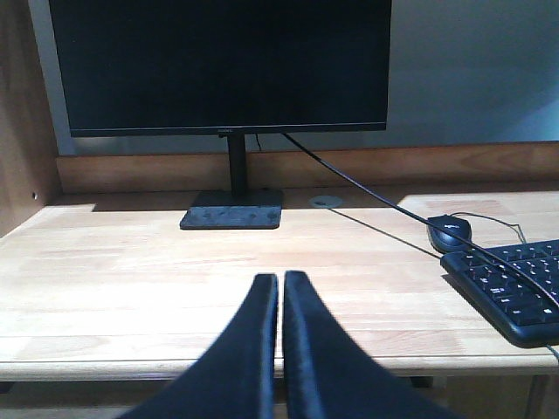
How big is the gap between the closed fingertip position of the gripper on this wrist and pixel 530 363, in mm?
419

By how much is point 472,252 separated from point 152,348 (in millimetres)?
409

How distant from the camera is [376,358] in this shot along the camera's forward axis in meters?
0.44

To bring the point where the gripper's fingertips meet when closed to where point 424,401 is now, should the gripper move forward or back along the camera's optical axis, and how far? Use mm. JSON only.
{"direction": "back", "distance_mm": 58}

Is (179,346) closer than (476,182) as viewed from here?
Yes

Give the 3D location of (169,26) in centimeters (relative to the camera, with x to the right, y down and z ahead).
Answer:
(-17.1, -26.1, 67.9)

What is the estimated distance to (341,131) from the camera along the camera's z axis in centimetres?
71.7

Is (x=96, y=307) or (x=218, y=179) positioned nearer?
(x=96, y=307)

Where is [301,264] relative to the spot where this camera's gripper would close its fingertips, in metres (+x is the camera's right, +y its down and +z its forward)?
(0.031, 0.070, 0.499)

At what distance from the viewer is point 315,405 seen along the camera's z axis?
0.202 feet

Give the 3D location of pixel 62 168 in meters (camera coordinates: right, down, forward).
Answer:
(-0.454, -0.052, 0.912)

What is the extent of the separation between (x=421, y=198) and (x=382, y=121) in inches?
8.19

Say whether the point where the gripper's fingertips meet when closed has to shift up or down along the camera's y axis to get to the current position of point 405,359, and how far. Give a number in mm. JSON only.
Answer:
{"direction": "down", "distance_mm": 135}

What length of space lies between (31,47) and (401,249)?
75.6 centimetres

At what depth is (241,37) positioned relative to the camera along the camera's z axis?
2.236 ft

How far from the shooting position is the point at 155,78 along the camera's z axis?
0.70 m

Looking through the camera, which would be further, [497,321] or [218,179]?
[218,179]

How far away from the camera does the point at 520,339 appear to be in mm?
440

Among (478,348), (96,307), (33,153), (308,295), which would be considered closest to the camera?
(308,295)

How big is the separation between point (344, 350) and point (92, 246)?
0.69m

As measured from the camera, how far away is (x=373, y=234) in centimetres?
70.3

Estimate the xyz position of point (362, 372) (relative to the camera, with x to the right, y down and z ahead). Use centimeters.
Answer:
(1.3, 2.9, 7.2)

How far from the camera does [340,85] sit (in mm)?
697

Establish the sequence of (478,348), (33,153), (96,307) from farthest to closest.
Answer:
(33,153), (96,307), (478,348)

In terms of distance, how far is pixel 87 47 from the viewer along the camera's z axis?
2.272ft

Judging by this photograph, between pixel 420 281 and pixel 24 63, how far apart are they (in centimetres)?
77.3

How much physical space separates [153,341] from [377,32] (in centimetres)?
53.9
